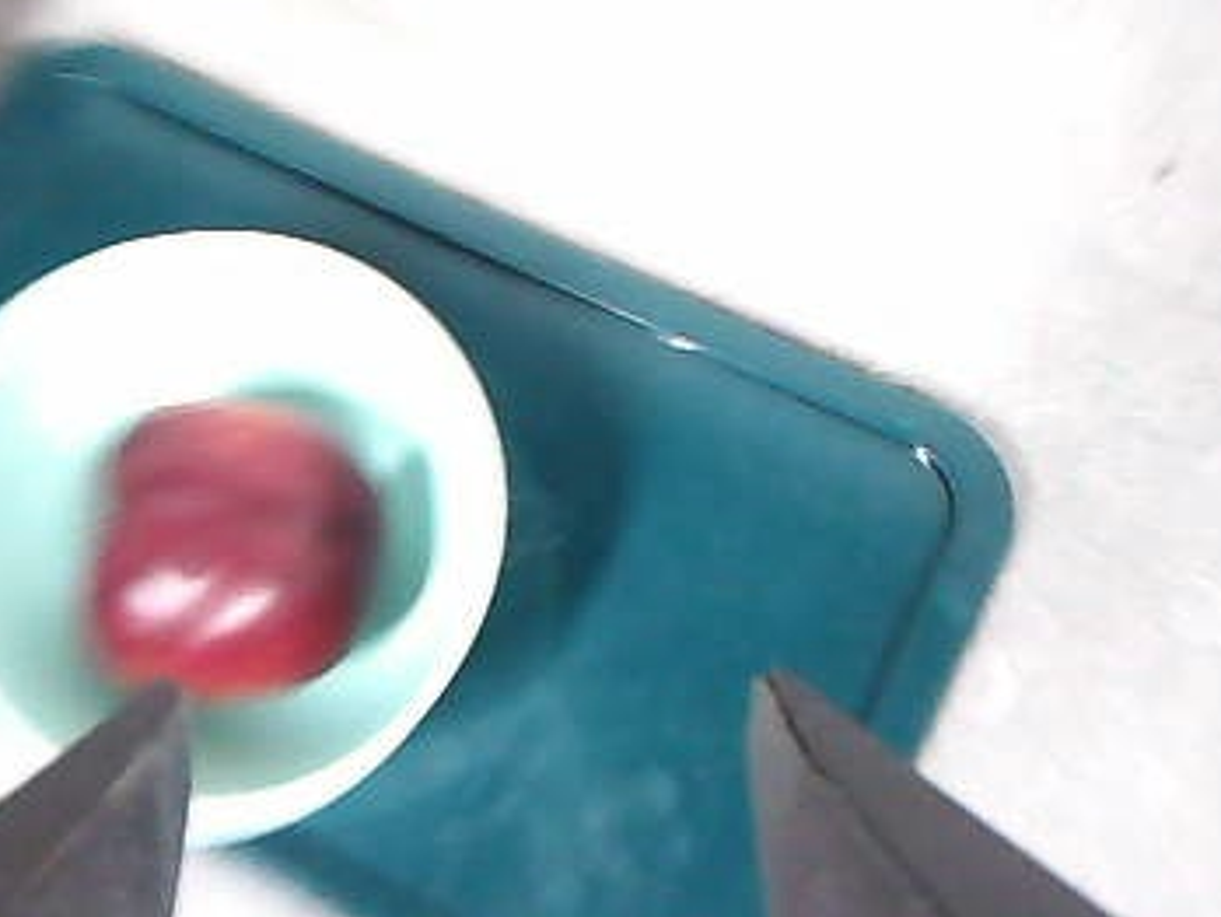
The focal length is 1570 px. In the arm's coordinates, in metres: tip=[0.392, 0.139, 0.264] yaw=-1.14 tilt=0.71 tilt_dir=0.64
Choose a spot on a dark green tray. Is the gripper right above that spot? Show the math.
Dark green tray: pixel (739, 502)
Spot straight below the gripper: (645, 831)
Offset right in the image ≈ 0.024 m
Offset up in the image ≈ 0.071 m
Image right, in the arm's axes = (cos(yaw), sin(yaw)) = (cos(-1.14), sin(-1.14)) = (0.418, -0.909)
Image up, in the arm's axes = (-sin(yaw), cos(yaw)) = (0.909, 0.418)
Move = offset right · image right + offset up · image up = 0.024 · (0.418, -0.909) + 0.071 · (0.909, 0.418) = (0.075, 0.008) m
New position = tip + move = (0.392, 0.139) + (0.075, 0.008) = (0.467, 0.147) m
Length of the move = √(0.075² + 0.008²) = 0.075 m
Lined up (within 0.02 m)? 0.075 ≥ 0.02, so no
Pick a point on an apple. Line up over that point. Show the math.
Apple: pixel (243, 516)
Spot straight below the gripper: (645, 831)
Offset right in the image ≈ -0.074 m
Offset up in the image ≈ 0.058 m
Image right, in the arm's axes = (cos(yaw), sin(yaw)) = (cos(-1.14), sin(-1.14)) = (0.418, -0.909)
Image up, in the arm's axes = (-sin(yaw), cos(yaw)) = (0.909, 0.418)
Move = offset right · image right + offset up · image up = -0.074 · (0.418, -0.909) + 0.058 · (0.909, 0.418) = (0.022, 0.092) m
New position = tip + move = (0.392, 0.139) + (0.022, 0.092) = (0.414, 0.231) m
Length of the move = √(0.022² + 0.092²) = 0.095 m
Lined up to begin with (within 0.02 m)? 0.095 ≥ 0.02, so no
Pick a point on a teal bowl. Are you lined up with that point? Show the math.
Teal bowl: pixel (190, 316)
Spot straight below the gripper: (645, 831)
Offset right in the image ≈ -0.093 m
Offset up in the image ≈ 0.105 m
Image right, in the arm's axes = (cos(yaw), sin(yaw)) = (cos(-1.14), sin(-1.14)) = (0.418, -0.909)
Image up, in the arm's axes = (-sin(yaw), cos(yaw)) = (0.909, 0.418)
Move = offset right · image right + offset up · image up = -0.093 · (0.418, -0.909) + 0.105 · (0.909, 0.418) = (0.057, 0.128) m
New position = tip + move = (0.392, 0.139) + (0.057, 0.128) = (0.449, 0.267) m
Length of the move = √(0.057² + 0.128²) = 0.140 m
Lined up (within 0.02 m)? 0.140 ≥ 0.02, so no
